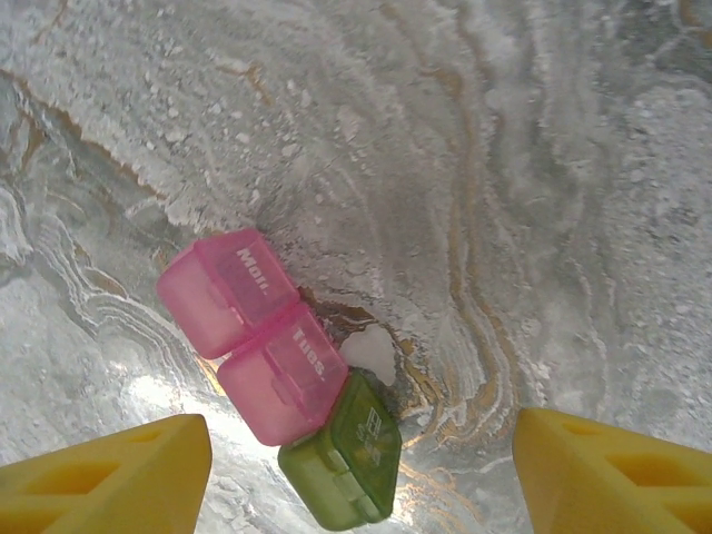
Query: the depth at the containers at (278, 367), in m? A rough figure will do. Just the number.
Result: 0.11
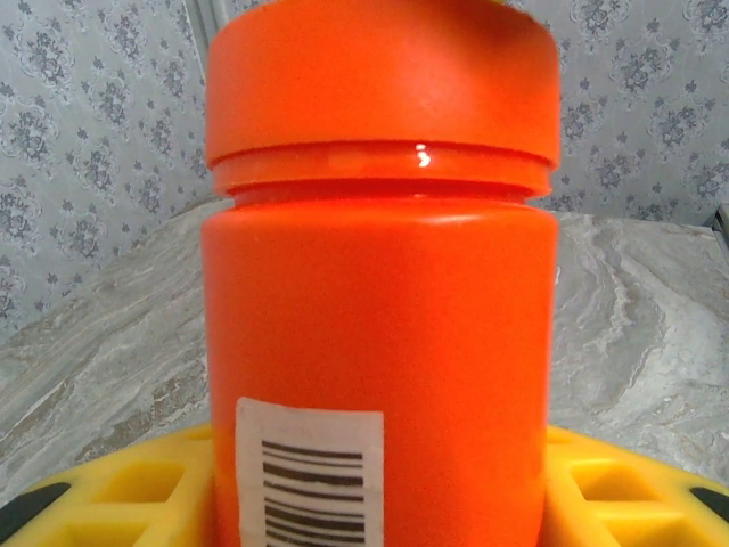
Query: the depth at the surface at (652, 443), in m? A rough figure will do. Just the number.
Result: 0.32
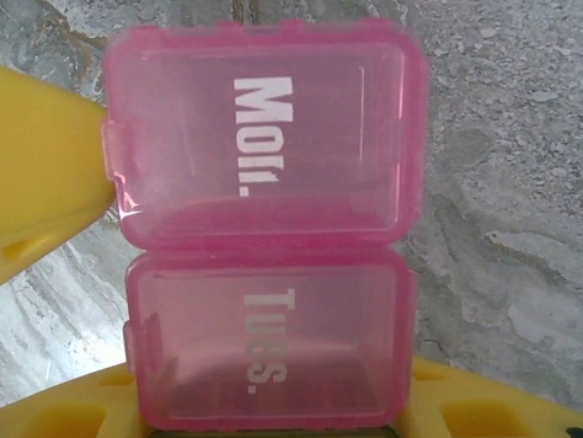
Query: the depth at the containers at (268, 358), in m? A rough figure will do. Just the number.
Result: 0.07
